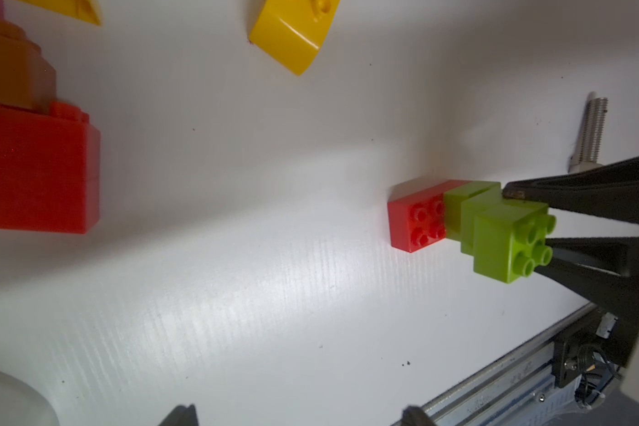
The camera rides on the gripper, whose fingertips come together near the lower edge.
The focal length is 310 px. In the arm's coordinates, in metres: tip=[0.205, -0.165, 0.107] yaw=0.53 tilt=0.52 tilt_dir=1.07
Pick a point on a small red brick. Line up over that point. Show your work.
Small red brick: pixel (416, 219)
Spot straight below the gripper: (227, 310)
Offset right in the image ≈ 0.117 m
Offset up in the image ≈ 0.046 m
Image right, in the arm's axes = (cos(yaw), sin(yaw)) = (cos(0.53), sin(0.53)) = (0.863, 0.506)
Image up, in the arm's axes = (-sin(yaw), cos(yaw)) = (-0.506, 0.863)
Move = offset right · image right + offset up · image up = 0.117 · (0.863, 0.506) + 0.046 · (-0.506, 0.863) = (0.078, 0.099) m
New position = tip + move = (0.205, -0.165) + (0.078, 0.099) = (0.283, -0.066) m
Distance to move = √(0.078² + 0.099²) = 0.126 m
Lined up before moving (within 0.02 m)? 0.126 ≥ 0.02, so no
